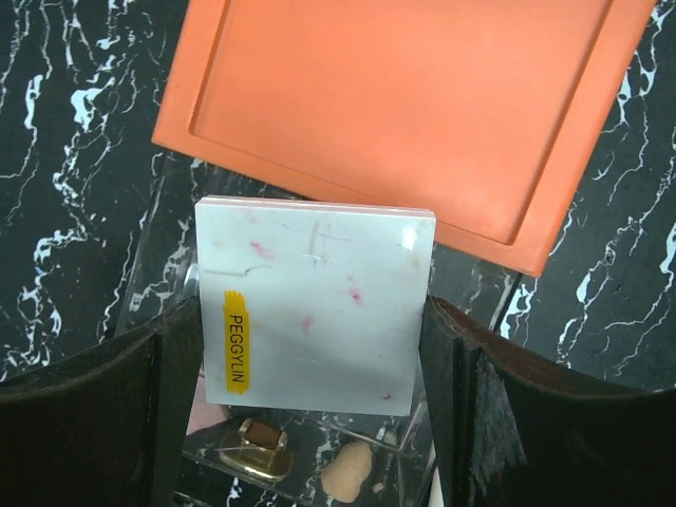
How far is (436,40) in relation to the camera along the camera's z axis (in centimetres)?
15.3

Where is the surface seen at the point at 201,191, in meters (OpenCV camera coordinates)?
(-0.130, -0.062, 0.393)

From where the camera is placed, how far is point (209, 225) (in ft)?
0.43

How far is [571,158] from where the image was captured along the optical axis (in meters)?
0.15

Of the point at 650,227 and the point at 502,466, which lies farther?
the point at 650,227

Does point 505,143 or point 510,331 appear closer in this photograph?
point 505,143

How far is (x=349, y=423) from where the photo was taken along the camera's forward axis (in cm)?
40.6

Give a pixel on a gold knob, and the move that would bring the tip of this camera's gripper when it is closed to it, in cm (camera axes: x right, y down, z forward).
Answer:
[259, 445], offset (-3.3, 8.0, 6.5)

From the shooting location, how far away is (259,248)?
132 millimetres

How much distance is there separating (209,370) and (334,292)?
2.07 inches

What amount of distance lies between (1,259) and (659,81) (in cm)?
63.7

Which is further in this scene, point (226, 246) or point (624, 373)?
point (624, 373)

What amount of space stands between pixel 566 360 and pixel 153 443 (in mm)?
383

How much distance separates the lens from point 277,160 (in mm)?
164

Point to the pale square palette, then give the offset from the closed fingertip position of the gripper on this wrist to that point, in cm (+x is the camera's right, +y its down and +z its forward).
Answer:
(322, 255), offset (0.3, -1.7, -1.7)

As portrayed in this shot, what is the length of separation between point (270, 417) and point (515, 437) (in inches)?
14.97

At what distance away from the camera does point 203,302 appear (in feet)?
0.45

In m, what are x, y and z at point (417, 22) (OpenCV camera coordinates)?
(0.029, -0.087, 0.153)

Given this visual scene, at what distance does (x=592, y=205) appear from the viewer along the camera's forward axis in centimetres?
36.0
